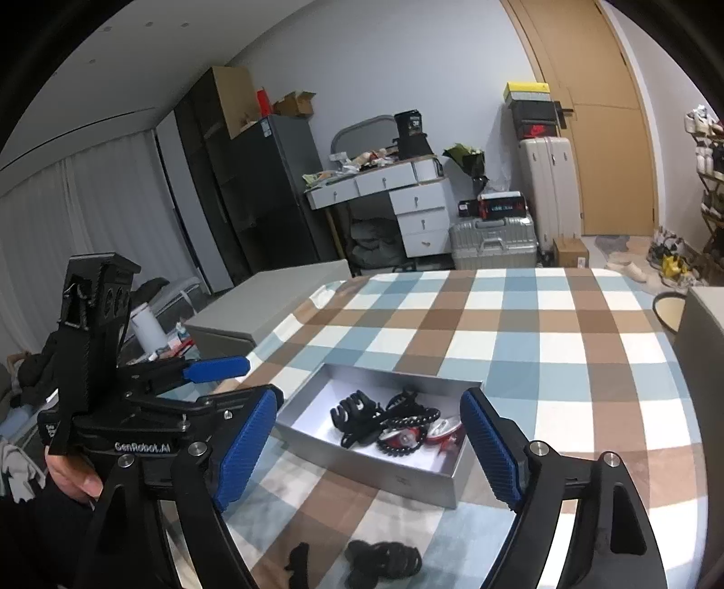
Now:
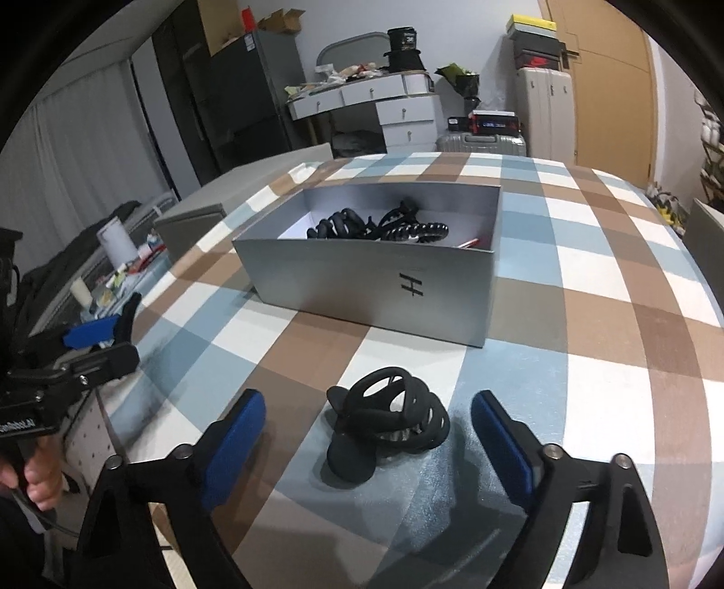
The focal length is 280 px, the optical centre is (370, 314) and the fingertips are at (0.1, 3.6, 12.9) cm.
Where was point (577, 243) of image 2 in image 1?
[559, 393]
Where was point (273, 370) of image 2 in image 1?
[310, 515]
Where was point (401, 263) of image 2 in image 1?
[396, 471]
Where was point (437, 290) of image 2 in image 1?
[420, 486]
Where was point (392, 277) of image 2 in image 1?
[391, 475]
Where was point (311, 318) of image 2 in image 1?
[336, 477]
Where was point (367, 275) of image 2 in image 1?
[374, 470]
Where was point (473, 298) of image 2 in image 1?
[445, 490]
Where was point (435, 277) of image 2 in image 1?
[418, 481]
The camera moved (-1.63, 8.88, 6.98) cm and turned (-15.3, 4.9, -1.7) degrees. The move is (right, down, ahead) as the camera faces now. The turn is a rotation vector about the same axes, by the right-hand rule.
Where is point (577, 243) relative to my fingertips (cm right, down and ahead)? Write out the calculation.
Same point in image 1: (559, 393)
Lens distortion: too large to triangulate
Depth: about 20.6 cm
Right of the camera: about 19.8 cm
Down from the camera: about -6.8 cm
From the fingertips = (right, down, depth) - fingertips = (19.8, -6.8, 20.6) - (0.1, 3.6, 12.9) = (19.7, -10.4, 7.7) cm
Would the fingertips close on that exact spot? no
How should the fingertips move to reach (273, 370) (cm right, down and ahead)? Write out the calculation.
Same point in image 1: (310, 515)
Lens distortion: too large to triangulate
Depth: about 17.4 cm
Right of the camera: about -6.3 cm
Down from the camera: about 3.6 cm
From the fingertips = (right, down, depth) - fingertips = (-6.3, 3.6, 17.4) - (0.1, 3.6, 12.9) = (-6.4, 0.0, 4.5) cm
Would the fingertips close on that exact spot? no
